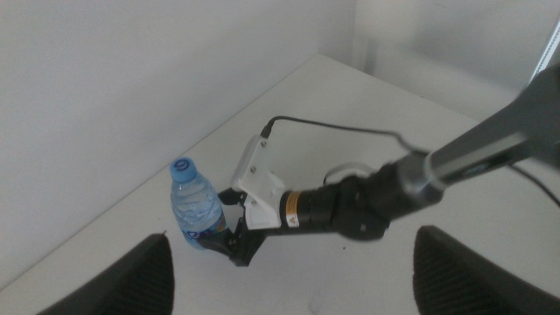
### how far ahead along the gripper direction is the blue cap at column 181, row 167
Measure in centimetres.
35.2

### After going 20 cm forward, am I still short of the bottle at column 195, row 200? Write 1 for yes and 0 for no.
1

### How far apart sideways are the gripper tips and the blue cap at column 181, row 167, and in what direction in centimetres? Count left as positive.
12.5

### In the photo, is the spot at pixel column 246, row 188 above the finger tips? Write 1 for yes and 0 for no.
1

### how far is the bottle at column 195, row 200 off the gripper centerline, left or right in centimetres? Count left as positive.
11.5

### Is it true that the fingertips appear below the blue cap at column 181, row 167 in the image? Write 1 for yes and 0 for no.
1

